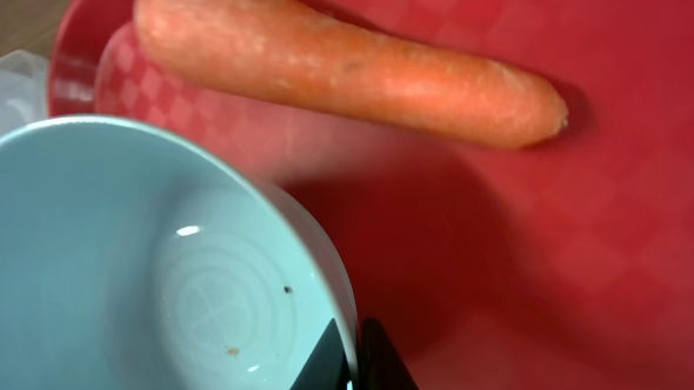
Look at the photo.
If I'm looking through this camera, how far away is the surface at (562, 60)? about 9.4 centimetres
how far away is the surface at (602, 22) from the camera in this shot about 9.0 centimetres
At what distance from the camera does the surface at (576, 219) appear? about 9.4 centimetres
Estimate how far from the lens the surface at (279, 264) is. about 12.0 centimetres
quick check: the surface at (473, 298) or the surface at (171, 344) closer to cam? the surface at (473, 298)
